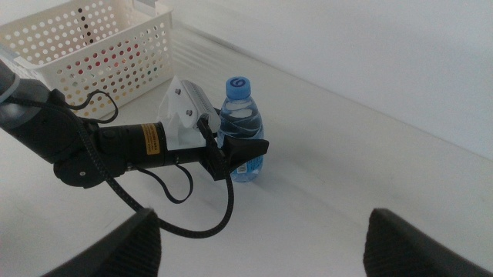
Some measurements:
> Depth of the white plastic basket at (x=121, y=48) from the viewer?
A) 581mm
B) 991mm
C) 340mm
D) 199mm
A) 581mm
